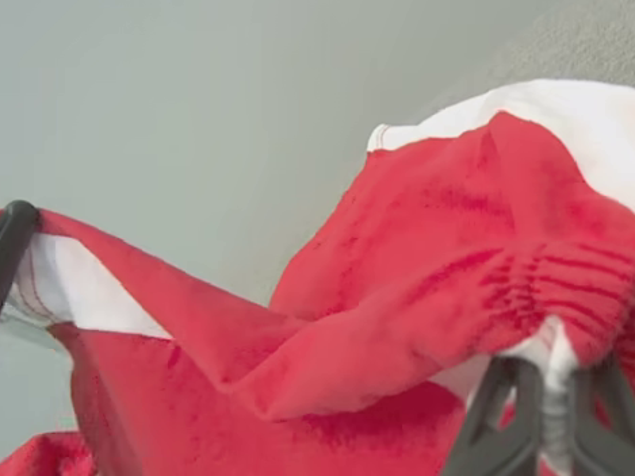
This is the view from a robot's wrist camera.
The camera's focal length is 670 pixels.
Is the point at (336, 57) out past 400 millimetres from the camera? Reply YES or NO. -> YES
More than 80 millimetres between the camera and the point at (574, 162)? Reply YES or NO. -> YES
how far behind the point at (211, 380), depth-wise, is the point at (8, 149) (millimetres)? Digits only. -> 790
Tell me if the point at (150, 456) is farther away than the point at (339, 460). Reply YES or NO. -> YES
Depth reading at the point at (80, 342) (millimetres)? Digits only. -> 289
